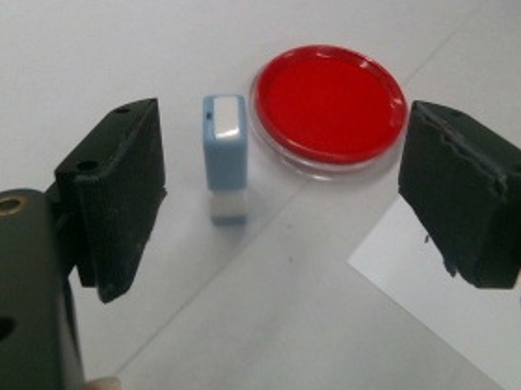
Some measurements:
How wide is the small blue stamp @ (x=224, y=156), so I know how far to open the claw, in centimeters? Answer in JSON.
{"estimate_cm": 1.5}
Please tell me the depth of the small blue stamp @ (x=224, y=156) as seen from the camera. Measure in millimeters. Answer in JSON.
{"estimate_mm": 151}
